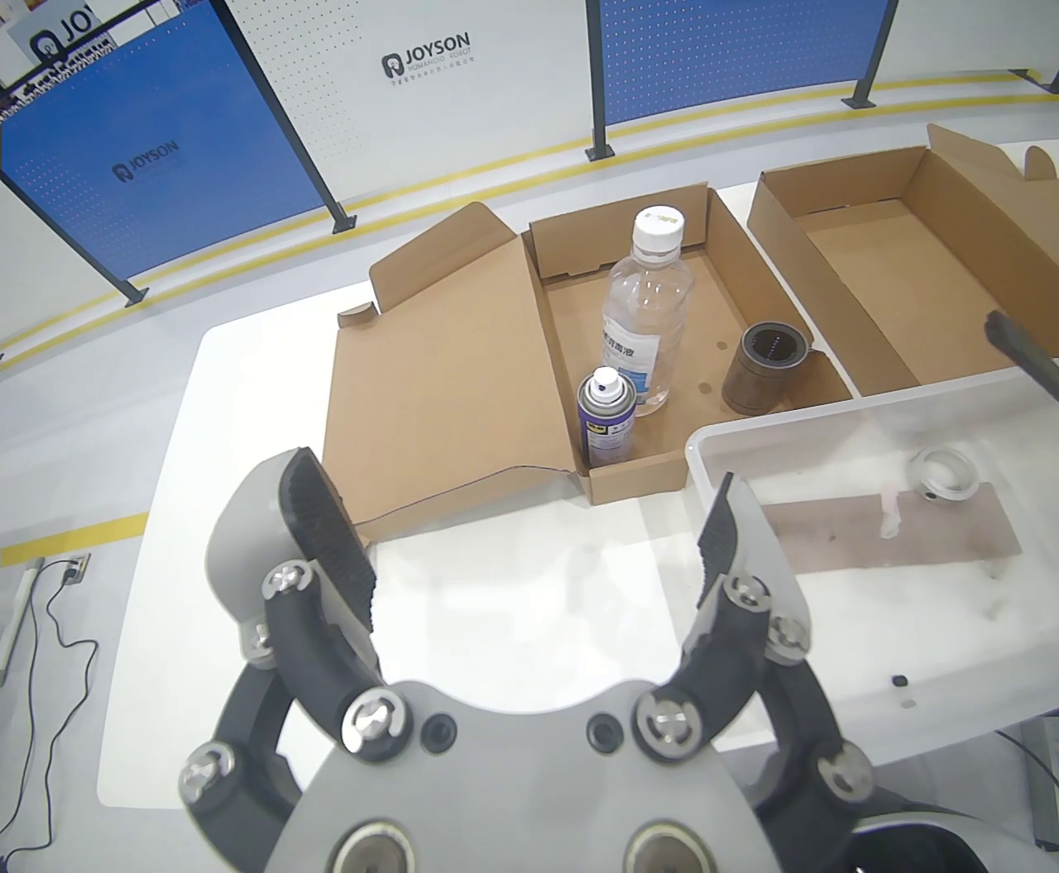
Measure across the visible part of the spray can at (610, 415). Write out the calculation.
Physical size ≈ 4.0 cm
Edges: (579, 418), (634, 413)
Size in the image = √((634 − 579)² + (418 − 413)²) = 55 px
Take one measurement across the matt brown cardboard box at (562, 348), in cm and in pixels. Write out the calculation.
Physical size ≈ 49.3 cm
Edges: (332, 386), (796, 310)
Size in the image = √((796 − 332)² + (386 − 310)²) = 470 px
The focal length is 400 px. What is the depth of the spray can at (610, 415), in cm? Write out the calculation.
Distance from the camera = focal length × physical size / size in the image = 400 × 4.0 / 55 = 29.1 cm
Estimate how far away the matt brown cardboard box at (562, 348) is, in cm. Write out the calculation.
Distance from the camera = focal length × physical size / size in the image = 400 × 49.3 / 470 = 42.0 cm
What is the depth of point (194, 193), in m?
2.045
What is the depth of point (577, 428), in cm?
37.1
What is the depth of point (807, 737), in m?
0.066
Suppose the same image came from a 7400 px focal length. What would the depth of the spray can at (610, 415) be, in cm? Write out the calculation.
Distance from the camera = focal length × physical size / size in the image = 7400 × 4.0 / 55 = 538.2 cm
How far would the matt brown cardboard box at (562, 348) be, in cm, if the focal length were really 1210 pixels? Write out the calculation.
Distance from the camera = focal length × physical size / size in the image = 1210 × 49.3 / 470 = 126.9 cm
